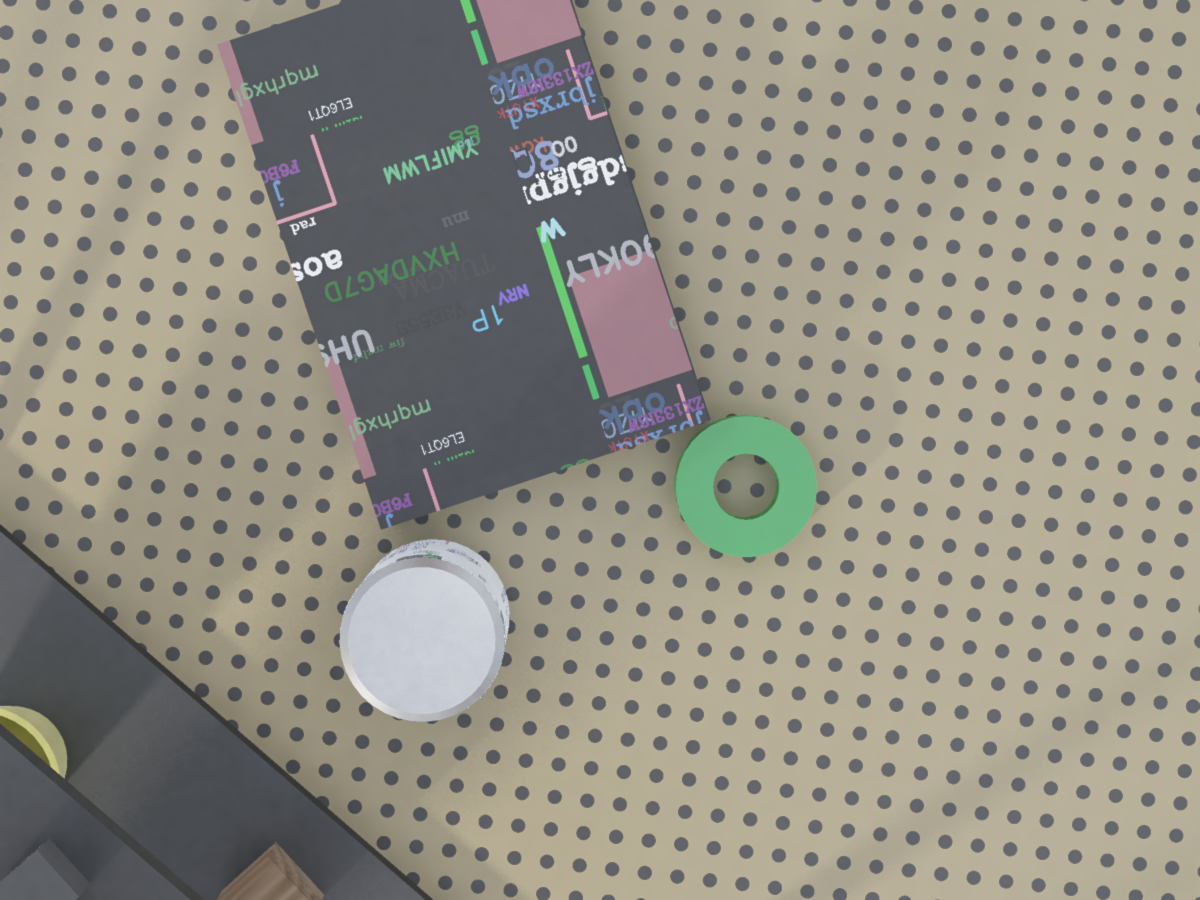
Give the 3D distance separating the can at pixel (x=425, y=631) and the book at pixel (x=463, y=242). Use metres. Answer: 0.19
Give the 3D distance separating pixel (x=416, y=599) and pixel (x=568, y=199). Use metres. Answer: 0.21
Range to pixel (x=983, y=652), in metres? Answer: 1.29
